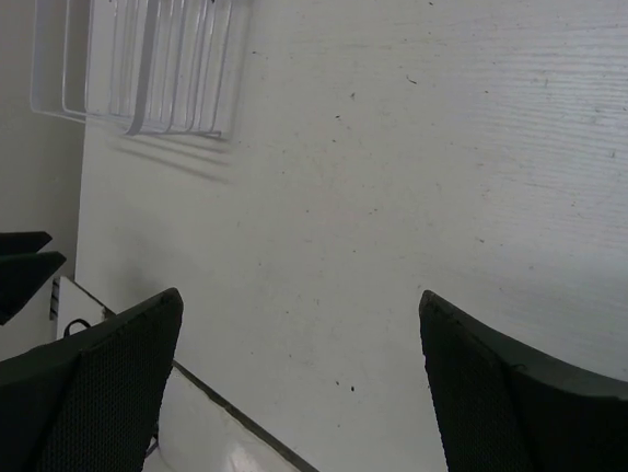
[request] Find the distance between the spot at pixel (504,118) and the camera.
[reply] Its depth is about 285 mm.
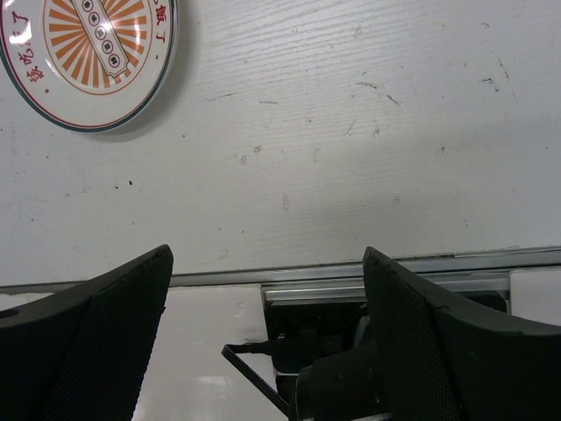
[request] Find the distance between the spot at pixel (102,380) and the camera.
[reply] Its depth is about 92 mm.
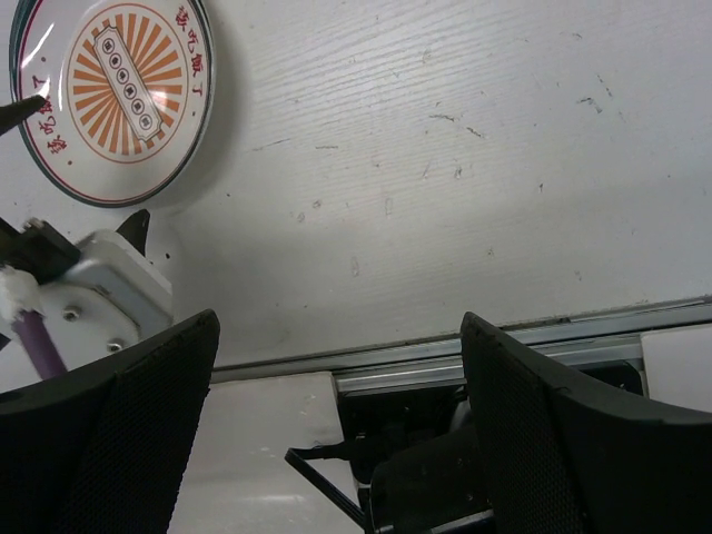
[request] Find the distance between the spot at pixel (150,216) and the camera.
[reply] Its depth is about 341 mm.
